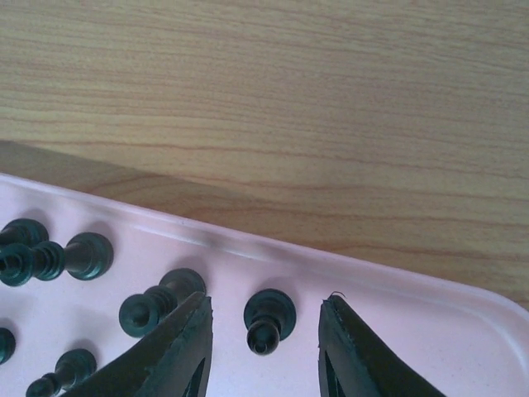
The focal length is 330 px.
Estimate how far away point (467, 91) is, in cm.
12.7
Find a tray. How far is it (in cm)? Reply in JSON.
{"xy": [461, 335], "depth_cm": 11.5}
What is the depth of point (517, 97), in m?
0.125
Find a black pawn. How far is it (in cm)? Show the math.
Position in the image: (269, 310)
Edges: (248, 301), (284, 338)
Span in the image = √((284 - 248)² + (338 - 301)²) = 52 px
Actual span ≈ 1.8 cm
Depth = focal length · actual span / span in the image = 330 · 1.8 / 52 = 11.4 cm
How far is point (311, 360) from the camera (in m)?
0.121
